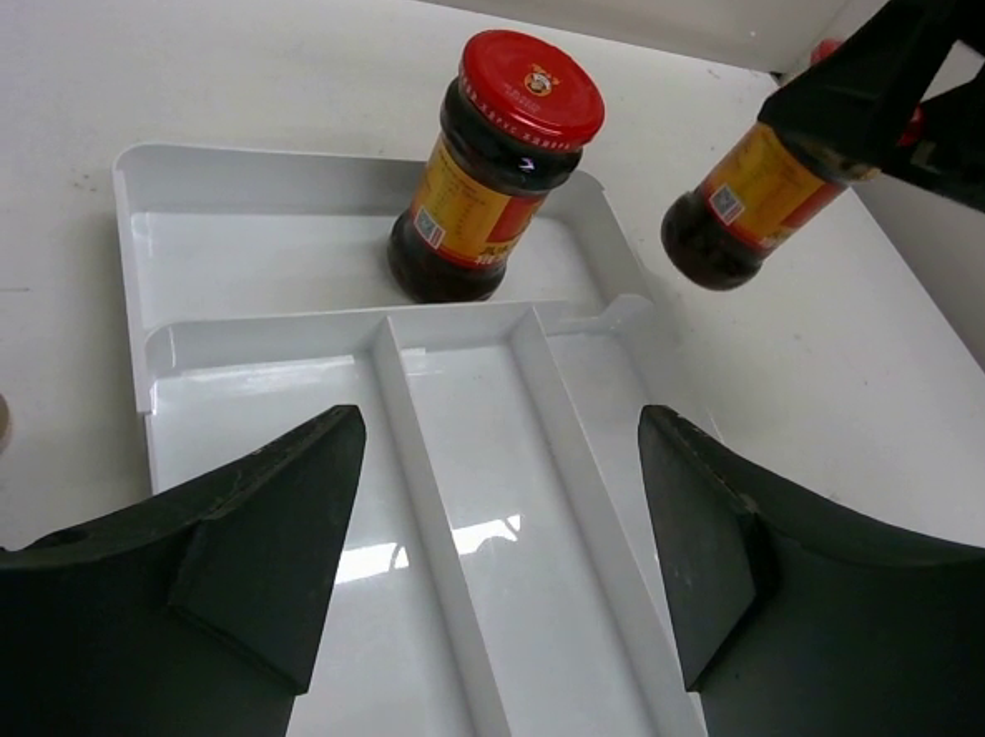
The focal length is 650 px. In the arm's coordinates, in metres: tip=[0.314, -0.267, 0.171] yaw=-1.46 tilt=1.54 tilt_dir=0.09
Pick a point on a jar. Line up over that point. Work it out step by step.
Jar: at (522, 110)
Where the gripper would land: (348, 597)
Gap right in the image ≈ 0.012 m
Gap up in the image ≈ 0.152 m
Image right, in the arm's axes = (cos(yaw), sin(yaw)) = (cos(-1.46), sin(-1.46)) = (0.111, -0.994)
Image up, in the arm's axes = (-sin(yaw), cos(yaw)) = (0.994, 0.111)
Move = gap right · image right + gap up · image up = 0.012 · (0.111, -0.994) + 0.152 · (0.994, 0.111) = (0.152, 0.005) m
Goal = tip + move = (0.314, -0.267) + (0.152, 0.005) = (0.466, -0.262) m
Distance to move = √(0.152² + 0.005²) = 0.152 m
Lined up already (within 0.02 m)? 0.152 ≥ 0.02, so no
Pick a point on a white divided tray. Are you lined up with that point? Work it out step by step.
White divided tray: at (500, 608)
Where the gripper would land: (348, 597)
Gap right in the image ≈ 0.066 m
Gap up in the image ≈ 0.004 m
Image right, in the arm's axes = (cos(yaw), sin(yaw)) = (cos(-1.46), sin(-1.46)) = (0.111, -0.994)
Image up, in the arm's axes = (-sin(yaw), cos(yaw)) = (0.994, 0.111)
Move = gap right · image right + gap up · image up = 0.066 · (0.111, -0.994) + 0.004 · (0.994, 0.111) = (0.011, -0.065) m
Goal = tip + move = (0.314, -0.267) + (0.011, -0.065) = (0.325, -0.332) m
Distance to move = √(0.011² + (-0.065)²) = 0.066 m
Lined up (within 0.02 m)? 0.066 ≥ 0.02, so no
